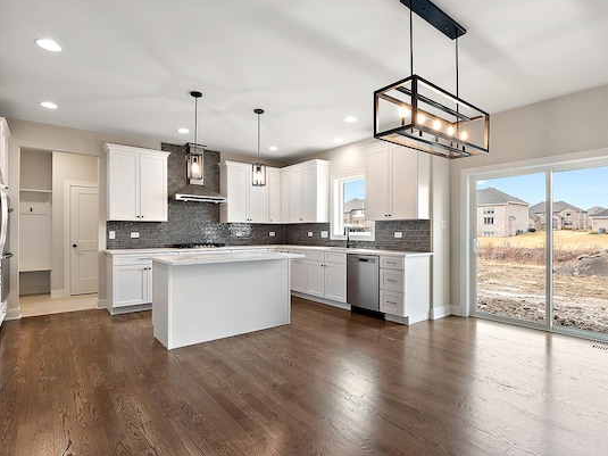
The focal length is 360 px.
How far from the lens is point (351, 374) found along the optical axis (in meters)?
2.97

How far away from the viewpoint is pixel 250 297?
165 inches

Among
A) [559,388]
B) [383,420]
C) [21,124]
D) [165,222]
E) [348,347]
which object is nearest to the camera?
[383,420]

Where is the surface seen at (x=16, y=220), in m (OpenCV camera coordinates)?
(-3.89, -0.11, 4.86)

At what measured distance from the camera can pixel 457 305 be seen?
16.5 ft

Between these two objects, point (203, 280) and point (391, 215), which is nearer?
point (203, 280)

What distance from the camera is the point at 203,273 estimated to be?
3833 millimetres

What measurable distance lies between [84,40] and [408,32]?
2.54m

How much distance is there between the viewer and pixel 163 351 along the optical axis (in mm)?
3543

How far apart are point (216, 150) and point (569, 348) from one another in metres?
5.95

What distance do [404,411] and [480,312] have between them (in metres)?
3.03

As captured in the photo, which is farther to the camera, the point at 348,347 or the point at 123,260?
the point at 123,260

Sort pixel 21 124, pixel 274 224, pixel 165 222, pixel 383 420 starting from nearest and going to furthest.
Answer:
1. pixel 383 420
2. pixel 21 124
3. pixel 165 222
4. pixel 274 224

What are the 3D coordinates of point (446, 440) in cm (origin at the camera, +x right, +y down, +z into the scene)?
(81, 121, 203)

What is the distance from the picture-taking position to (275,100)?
13.6 ft

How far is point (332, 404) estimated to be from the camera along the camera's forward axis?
247 cm

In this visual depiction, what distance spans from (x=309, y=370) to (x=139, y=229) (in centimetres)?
409

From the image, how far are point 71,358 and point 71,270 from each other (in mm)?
3862

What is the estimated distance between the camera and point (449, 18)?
247 centimetres

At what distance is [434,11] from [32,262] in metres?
7.42

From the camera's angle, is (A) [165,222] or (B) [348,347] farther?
(A) [165,222]

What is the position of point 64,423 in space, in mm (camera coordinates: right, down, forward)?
(-1492, 1217, 2236)

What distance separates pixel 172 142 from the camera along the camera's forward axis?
20.1 ft
